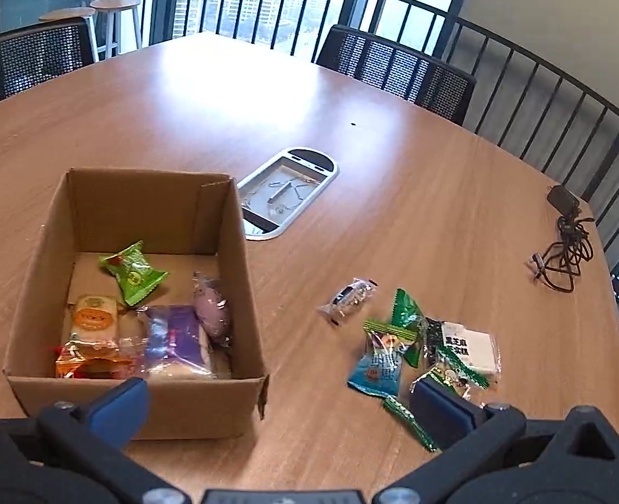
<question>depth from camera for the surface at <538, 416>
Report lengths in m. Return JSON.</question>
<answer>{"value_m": 0.362}</answer>
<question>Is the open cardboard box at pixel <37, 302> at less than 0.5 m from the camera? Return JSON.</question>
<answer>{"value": true}</answer>
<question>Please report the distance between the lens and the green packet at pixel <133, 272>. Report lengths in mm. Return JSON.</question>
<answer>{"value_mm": 327}</answer>
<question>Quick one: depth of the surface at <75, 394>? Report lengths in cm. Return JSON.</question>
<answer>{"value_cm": 18.2}</answer>
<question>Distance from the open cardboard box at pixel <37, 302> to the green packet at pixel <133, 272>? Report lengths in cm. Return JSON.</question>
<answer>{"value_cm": 10.4}</answer>
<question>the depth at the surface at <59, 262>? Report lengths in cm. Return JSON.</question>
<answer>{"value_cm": 28.7}</answer>
